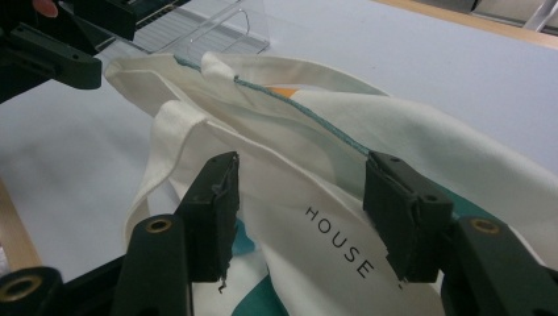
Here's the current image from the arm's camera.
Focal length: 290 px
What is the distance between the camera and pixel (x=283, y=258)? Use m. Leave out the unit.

0.179

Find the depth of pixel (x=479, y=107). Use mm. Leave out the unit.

279

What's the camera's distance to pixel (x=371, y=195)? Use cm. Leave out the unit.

9.6

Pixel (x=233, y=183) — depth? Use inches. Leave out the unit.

3.7

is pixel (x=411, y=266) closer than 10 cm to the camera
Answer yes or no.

Yes

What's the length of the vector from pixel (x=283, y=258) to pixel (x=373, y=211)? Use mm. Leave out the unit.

99

